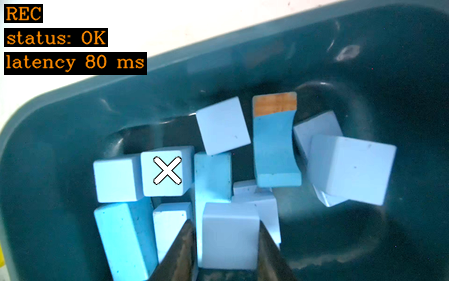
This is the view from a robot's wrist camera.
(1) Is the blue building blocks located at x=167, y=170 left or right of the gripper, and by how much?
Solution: Left: 4.1cm
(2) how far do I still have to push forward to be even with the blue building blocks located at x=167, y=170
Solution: 2.6cm
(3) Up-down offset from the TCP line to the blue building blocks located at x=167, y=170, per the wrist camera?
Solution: Up: 2.1cm
